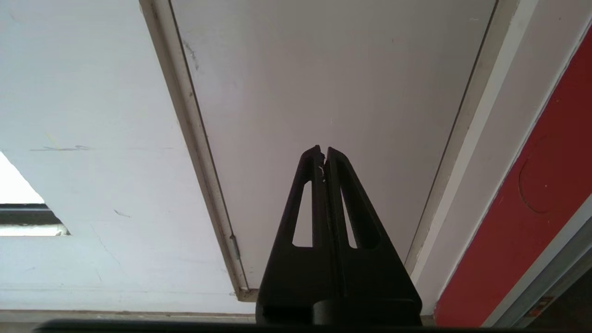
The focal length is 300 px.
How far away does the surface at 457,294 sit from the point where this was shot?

Roughly 79 cm

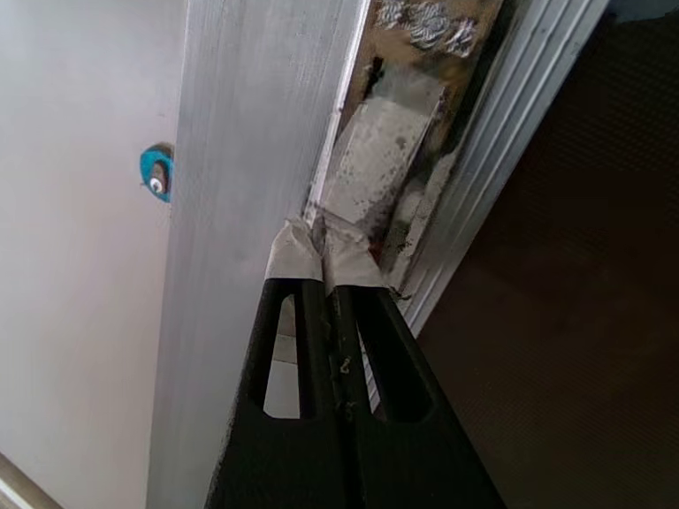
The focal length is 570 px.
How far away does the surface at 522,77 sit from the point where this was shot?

Roughly 11 cm

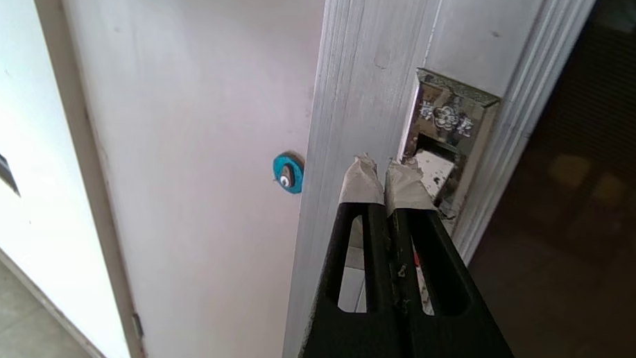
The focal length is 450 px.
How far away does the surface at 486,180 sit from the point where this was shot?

Roughly 15 cm

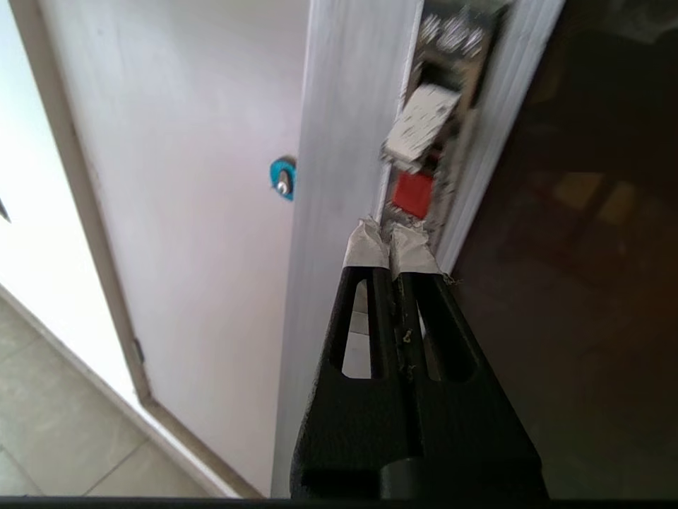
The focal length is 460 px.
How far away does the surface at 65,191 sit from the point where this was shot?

Roughly 88 cm

